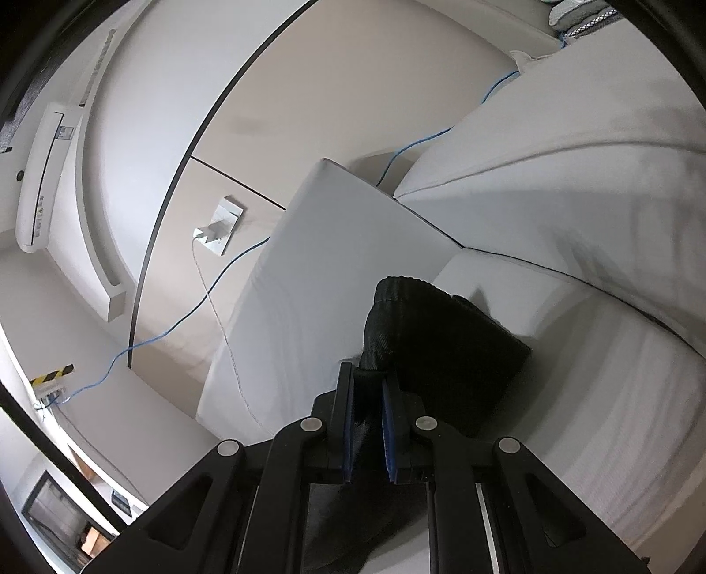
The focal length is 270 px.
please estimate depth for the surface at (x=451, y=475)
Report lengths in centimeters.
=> approximately 5.3 cm
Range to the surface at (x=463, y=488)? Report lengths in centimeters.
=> approximately 4.8 cm
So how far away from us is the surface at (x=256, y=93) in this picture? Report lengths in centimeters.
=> approximately 65.9 cm
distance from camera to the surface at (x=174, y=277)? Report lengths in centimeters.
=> approximately 86.3 cm
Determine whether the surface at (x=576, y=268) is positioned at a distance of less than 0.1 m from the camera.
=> nope
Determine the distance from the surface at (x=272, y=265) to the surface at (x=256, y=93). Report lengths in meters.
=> approximately 0.601 m
